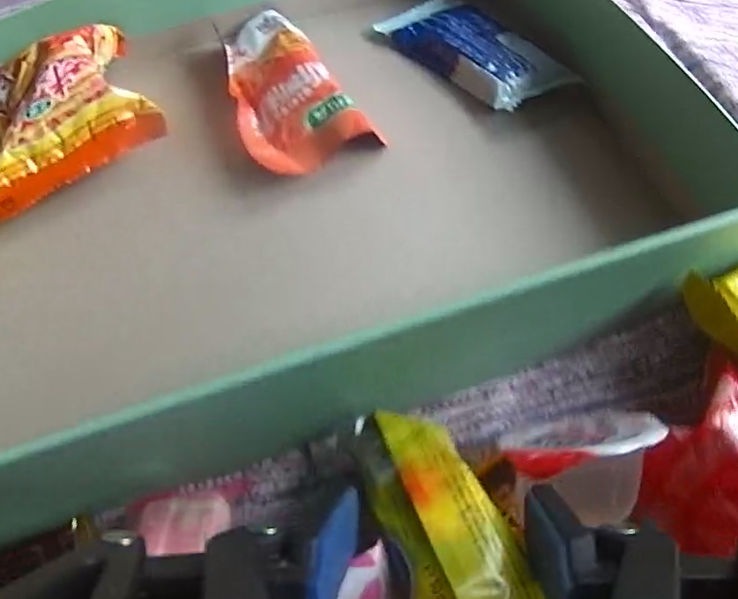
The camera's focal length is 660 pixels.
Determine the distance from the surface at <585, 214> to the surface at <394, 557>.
The distance is about 16.8 centimeters.
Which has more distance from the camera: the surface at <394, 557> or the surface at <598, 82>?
The surface at <598, 82> is more distant.
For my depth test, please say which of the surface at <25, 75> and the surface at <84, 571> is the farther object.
Probably the surface at <25, 75>.
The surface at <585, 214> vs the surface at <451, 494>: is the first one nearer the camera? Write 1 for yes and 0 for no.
0
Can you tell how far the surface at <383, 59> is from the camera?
About 31.2 centimeters from the camera.
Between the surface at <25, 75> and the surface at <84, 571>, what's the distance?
~25.4 centimeters
